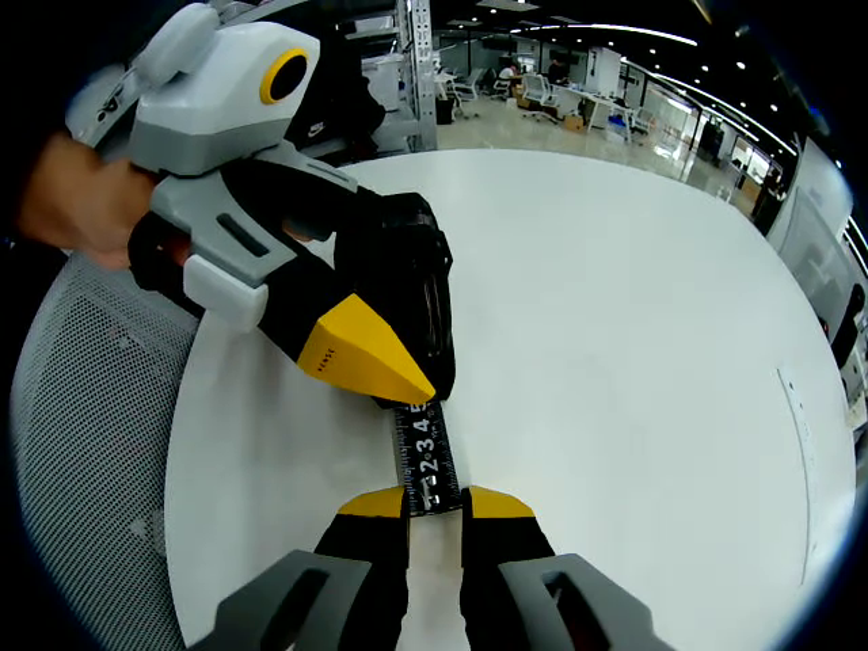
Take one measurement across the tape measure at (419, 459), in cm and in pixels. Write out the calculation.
Real span ≈ 2.3 cm
Opposite edges: (399, 464), (451, 453)
Span in the image = sqrt((451 - 399)^2 + (464 - 453)^2) = 53 px
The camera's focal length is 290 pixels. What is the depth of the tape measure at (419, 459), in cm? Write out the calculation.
Distance = focal length * real span / span in the image = 290 * 2.3 / 53 = 12.6 cm
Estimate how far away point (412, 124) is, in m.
0.82
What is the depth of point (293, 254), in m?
0.10
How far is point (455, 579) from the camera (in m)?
0.10
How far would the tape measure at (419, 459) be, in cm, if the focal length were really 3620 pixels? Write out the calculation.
Distance = focal length * real span / span in the image = 3620 * 2.3 / 53 = 157.1 cm
